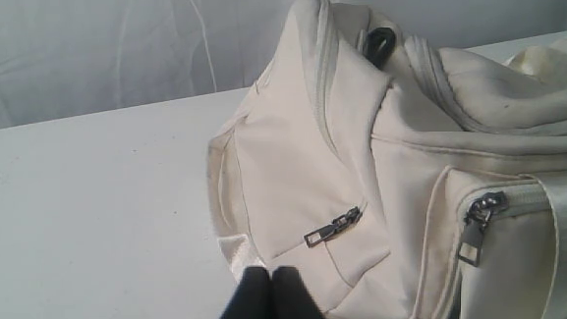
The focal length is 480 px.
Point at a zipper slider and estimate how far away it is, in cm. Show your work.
Position in the image: (339, 224)
Endpoints: (307, 243), (360, 212)
Apparent size = √((360 - 307)² + (243 - 212)²) = 61 px
True size ≈ 4.1 cm
Distance = focal length · true size / apparent size = 480 · 4.1 / 61 = 32.3 cm
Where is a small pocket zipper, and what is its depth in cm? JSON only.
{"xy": [483, 208], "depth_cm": 20.7}
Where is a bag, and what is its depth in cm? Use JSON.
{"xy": [437, 155], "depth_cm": 22.6}
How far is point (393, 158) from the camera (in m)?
0.235
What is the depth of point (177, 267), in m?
0.398
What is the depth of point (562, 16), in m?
0.876
